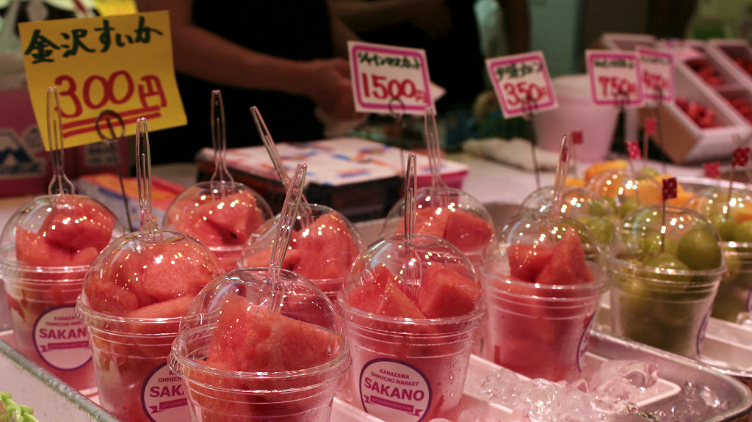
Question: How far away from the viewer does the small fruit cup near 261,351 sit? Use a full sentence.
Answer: Looking through the camera, the small fruit cup near 261,351 is about 618 mm away.

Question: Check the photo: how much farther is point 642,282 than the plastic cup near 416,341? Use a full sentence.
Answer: Taking the plastic cup near 416,341 as the reference, point 642,282 is farther away by 206 mm.

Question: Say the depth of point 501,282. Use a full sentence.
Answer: Point 501,282 appears at a camera distance of 815 mm.

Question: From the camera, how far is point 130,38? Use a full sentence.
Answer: In this image, the depth of point 130,38 is roughly 891 mm.

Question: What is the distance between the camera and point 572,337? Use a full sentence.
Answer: Looking through the camera, point 572,337 is about 811 mm away.

